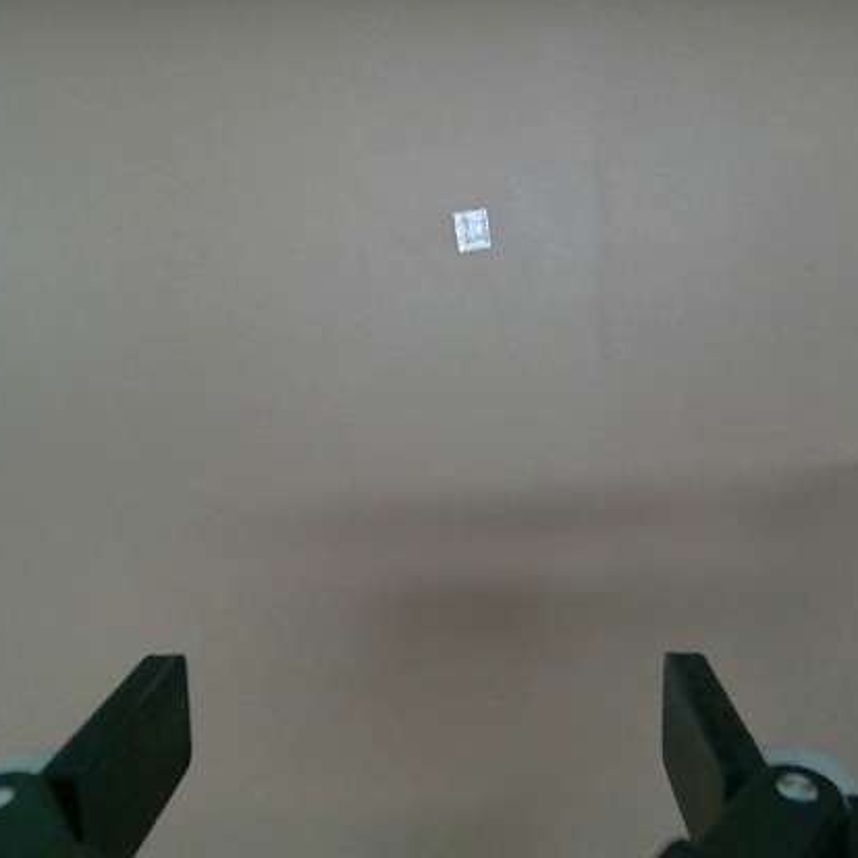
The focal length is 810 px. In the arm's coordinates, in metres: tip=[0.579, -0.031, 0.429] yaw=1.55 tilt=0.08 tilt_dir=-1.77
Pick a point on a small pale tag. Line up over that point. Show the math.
Small pale tag: pixel (472, 231)
Spot straight below the gripper: (512, 413)
Gap right in the image ≈ -0.026 m
Gap up in the image ≈ 0.127 m
Image right, in the arm's axes = (cos(yaw), sin(yaw)) = (cos(1.55), sin(1.55)) = (0.021, 1.000)
Image up, in the arm's axes = (-sin(yaw), cos(yaw)) = (-1.000, 0.021)
Move = gap right · image right + gap up · image up = -0.026 · (0.021, 1.000) + 0.127 · (-1.000, 0.021) = (-0.128, -0.023) m
Target = tip + move = (0.579, -0.031) + (-0.128, -0.023) = (0.451, -0.054) m
Length of the move = √((-0.128)² + (-0.023)²) = 0.130 m
Lined up before moving (within 0.02 m)? 0.130 ≥ 0.02, so no
